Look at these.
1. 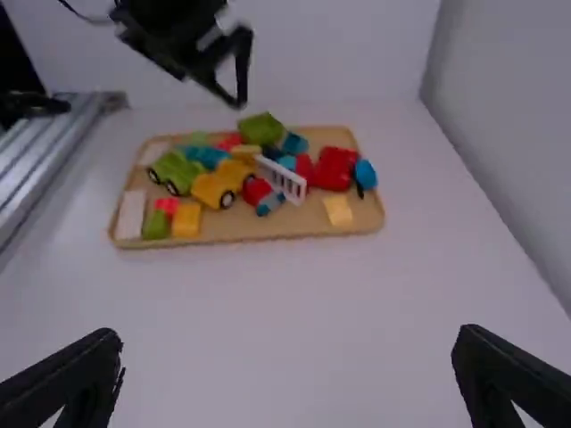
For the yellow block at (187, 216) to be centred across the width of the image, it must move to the right.
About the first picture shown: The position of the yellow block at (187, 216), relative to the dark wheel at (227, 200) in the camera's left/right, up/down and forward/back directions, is 1.9 in left, 0.9 in down and 1.2 in back.
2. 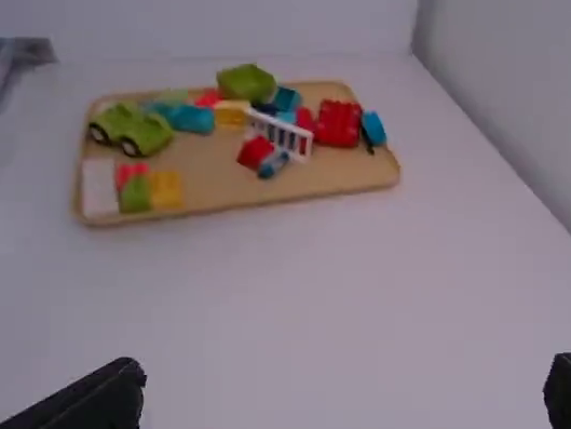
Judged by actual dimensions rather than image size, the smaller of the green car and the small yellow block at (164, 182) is the small yellow block.
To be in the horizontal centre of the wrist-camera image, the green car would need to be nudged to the right.
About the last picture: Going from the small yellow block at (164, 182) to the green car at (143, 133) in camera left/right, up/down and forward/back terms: 2.0 in left, 2.6 in up and 2.2 in forward.
